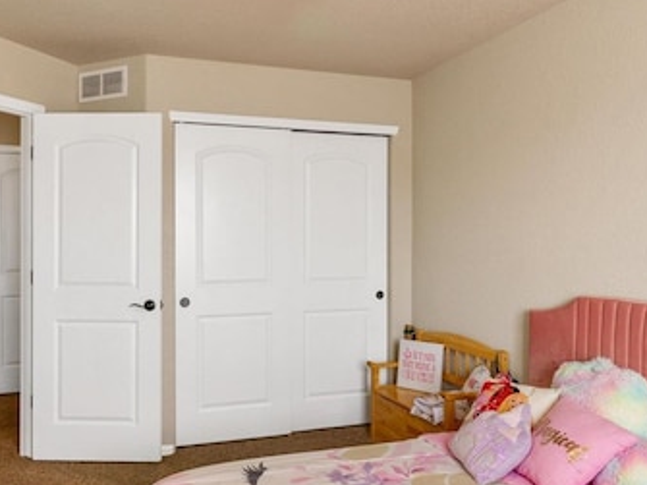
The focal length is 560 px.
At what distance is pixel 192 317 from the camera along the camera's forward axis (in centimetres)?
346

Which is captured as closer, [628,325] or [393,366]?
[628,325]

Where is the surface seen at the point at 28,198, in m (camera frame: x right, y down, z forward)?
(-1.72, -0.25, 3.19)

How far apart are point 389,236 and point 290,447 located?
157cm

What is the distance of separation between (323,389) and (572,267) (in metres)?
1.85

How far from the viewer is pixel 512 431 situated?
6.77 feet

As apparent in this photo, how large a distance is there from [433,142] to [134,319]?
7.23ft

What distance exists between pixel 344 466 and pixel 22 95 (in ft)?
8.78

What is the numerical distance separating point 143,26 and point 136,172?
2.61ft

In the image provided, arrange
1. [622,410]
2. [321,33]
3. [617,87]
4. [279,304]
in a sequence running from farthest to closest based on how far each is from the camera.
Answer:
1. [279,304]
2. [321,33]
3. [617,87]
4. [622,410]

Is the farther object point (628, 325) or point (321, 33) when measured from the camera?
point (321, 33)

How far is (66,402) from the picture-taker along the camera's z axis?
10.4 feet

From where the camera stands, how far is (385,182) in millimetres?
4001

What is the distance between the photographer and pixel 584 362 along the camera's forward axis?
243 centimetres

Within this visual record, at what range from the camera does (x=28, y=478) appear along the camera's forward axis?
288cm

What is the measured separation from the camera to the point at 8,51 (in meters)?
3.07

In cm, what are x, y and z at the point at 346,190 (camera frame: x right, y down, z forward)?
(15, -34, 390)

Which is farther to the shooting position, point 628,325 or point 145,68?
point 145,68

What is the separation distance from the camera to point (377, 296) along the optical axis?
13.0 ft

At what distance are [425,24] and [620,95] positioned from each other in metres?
1.04

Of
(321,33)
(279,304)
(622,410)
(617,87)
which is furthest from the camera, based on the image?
(279,304)

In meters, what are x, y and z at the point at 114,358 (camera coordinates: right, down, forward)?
(-1.23, 0.69, 3.20)

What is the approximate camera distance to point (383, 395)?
11.4 ft
